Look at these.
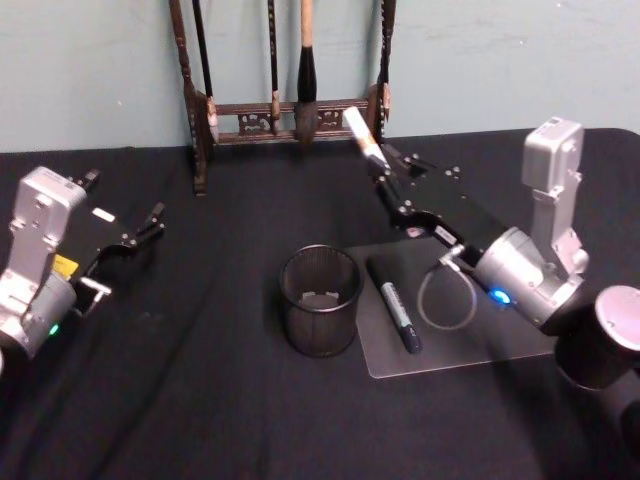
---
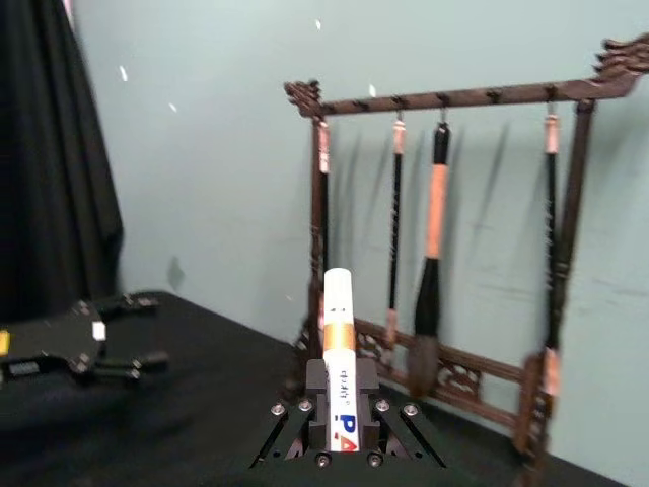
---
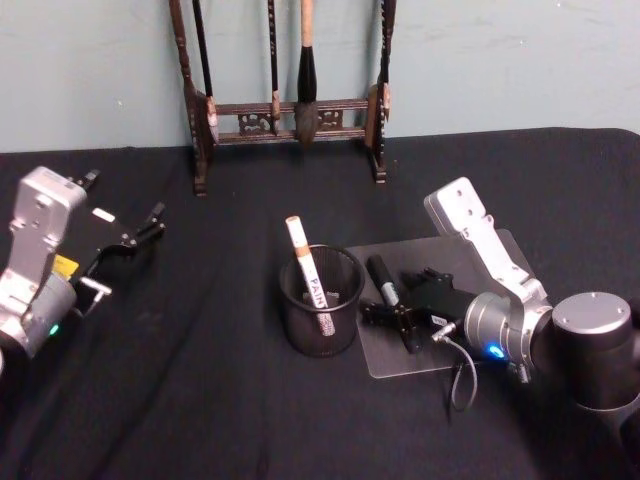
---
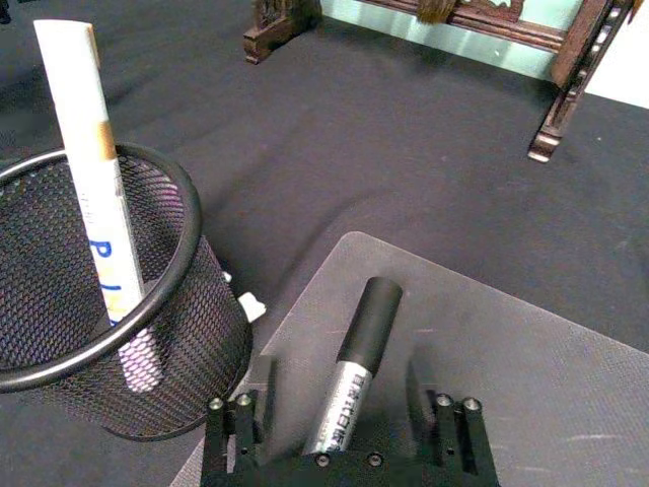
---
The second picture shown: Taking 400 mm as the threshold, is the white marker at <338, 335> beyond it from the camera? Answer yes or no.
No.
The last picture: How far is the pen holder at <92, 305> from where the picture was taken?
195 mm.
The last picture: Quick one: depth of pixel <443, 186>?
259 mm.
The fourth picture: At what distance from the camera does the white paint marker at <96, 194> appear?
135 mm.
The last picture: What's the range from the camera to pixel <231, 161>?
281 mm.
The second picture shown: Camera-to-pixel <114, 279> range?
1033 mm.
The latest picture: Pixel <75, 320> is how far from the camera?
186 mm.
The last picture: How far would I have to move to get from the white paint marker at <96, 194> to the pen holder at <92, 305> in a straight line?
85 mm.
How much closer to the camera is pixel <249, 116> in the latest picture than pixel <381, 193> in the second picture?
156 mm.
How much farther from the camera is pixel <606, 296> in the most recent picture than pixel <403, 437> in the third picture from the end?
81 mm.
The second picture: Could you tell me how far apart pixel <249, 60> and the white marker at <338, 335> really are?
530 mm.
